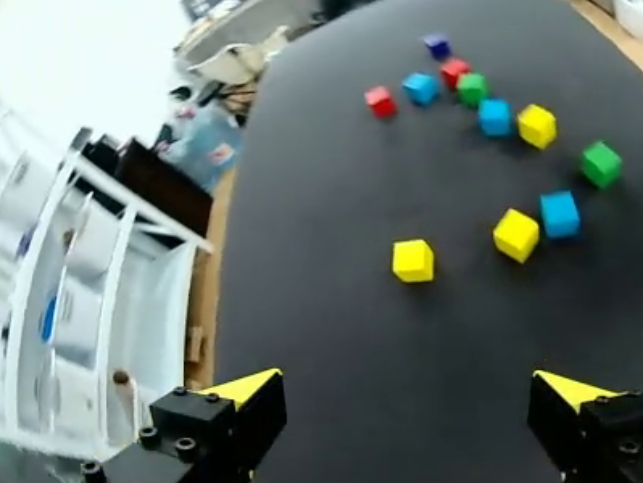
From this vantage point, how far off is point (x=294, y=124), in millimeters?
593

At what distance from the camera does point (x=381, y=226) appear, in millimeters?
383

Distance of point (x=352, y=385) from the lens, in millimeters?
318

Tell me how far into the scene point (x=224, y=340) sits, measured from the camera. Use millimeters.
448

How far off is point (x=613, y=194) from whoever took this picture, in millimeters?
241

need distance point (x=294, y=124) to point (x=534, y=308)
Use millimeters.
498

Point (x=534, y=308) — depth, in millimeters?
250

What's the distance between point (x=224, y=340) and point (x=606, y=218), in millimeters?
483

